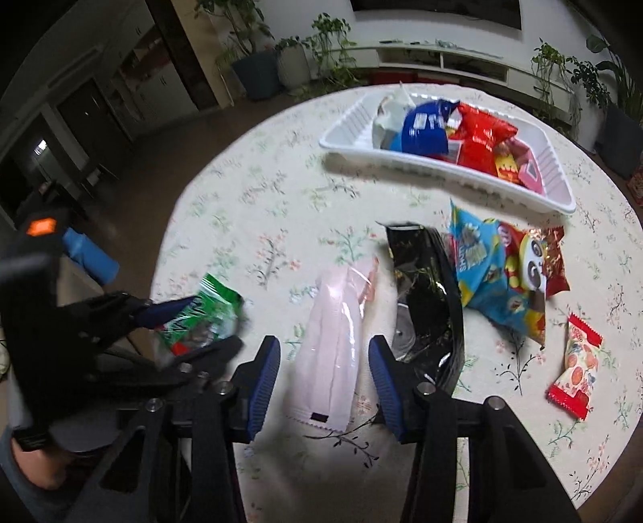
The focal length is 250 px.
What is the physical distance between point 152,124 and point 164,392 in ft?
14.705

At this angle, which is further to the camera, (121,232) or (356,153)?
(121,232)

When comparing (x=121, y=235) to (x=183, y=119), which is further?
(x=183, y=119)

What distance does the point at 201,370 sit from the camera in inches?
4.65

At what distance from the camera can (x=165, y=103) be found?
226.4 centimetres

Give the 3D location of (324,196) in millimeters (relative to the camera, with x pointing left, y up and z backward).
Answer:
(-1, 84, -241)

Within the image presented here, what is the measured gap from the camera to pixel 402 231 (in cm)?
14.7

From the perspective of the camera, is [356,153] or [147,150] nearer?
[356,153]

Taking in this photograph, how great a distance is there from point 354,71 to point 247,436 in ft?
7.351

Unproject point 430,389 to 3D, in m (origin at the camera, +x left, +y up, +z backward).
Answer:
(-0.037, -0.038, -0.074)

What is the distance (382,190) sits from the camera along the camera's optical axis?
0.745ft

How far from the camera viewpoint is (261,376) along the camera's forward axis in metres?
0.088

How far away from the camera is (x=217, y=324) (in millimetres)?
149

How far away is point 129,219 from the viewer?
1489 mm

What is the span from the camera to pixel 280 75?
1666 mm

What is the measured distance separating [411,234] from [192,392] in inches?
5.83
